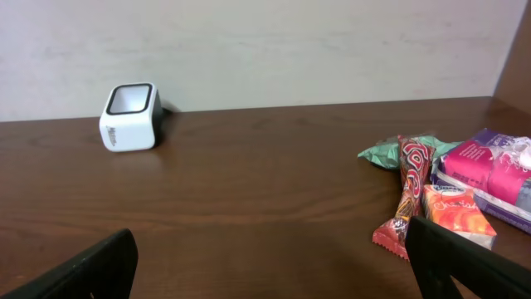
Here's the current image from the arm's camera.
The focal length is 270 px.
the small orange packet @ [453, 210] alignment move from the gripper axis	right 20.4 cm and down 10.9 cm
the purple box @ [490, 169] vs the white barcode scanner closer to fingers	the purple box
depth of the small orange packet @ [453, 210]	28.7 cm
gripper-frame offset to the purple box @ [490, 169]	right 26.4 cm, down 8.0 cm and forward 20.3 cm
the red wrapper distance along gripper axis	17.9 cm
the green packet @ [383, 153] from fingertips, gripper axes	right 17.2 cm, down 9.6 cm and forward 27.8 cm
